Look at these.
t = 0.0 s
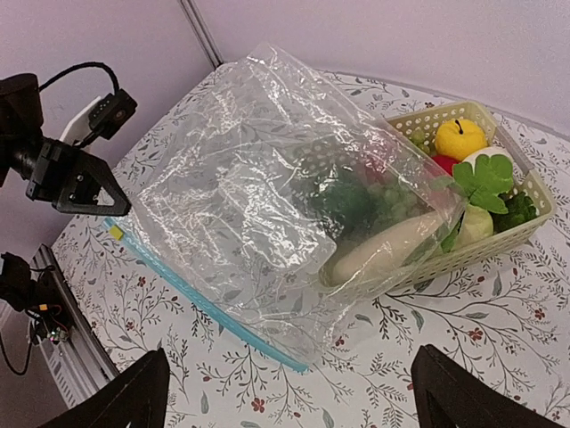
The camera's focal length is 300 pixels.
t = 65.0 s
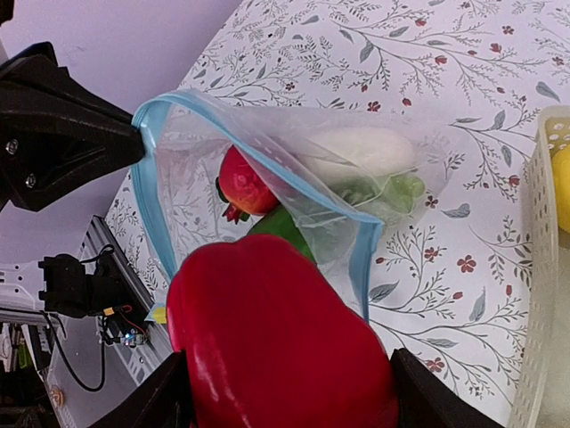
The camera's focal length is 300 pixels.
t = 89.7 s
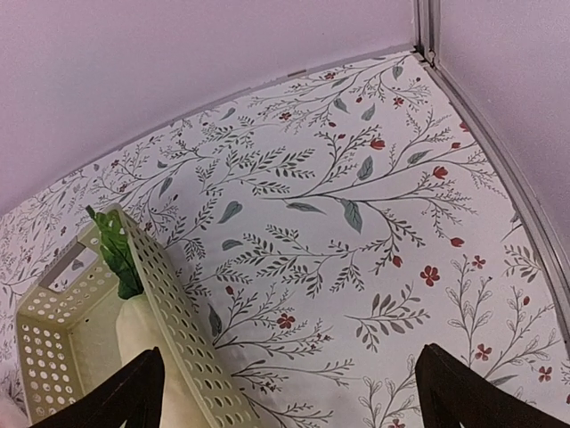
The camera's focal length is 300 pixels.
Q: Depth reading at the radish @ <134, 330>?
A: 21.4 cm.
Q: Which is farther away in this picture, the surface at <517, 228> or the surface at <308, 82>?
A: The surface at <308, 82>.
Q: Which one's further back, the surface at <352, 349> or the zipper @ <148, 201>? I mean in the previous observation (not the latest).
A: The zipper @ <148, 201>.
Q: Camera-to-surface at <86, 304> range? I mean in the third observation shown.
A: 30.6 cm.
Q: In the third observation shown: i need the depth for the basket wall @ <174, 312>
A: 22.1 cm.
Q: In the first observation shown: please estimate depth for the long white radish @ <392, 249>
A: 26.0 cm.
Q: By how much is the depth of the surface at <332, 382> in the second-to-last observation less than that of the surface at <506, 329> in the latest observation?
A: 11.6 cm.
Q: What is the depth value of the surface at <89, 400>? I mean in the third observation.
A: 5.7 cm.
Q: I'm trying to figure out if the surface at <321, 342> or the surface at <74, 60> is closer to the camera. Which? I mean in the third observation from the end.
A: The surface at <321, 342>.
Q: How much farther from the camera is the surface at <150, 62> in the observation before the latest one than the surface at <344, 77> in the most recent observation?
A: 13.2 cm.
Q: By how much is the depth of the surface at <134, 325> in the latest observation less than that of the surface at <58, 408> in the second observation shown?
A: 31.4 cm.
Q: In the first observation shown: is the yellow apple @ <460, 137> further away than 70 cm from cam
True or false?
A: False.
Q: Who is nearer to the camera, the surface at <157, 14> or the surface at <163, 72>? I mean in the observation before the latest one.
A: The surface at <157, 14>.
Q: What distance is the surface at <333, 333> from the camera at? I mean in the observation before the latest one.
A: 8.0 cm.
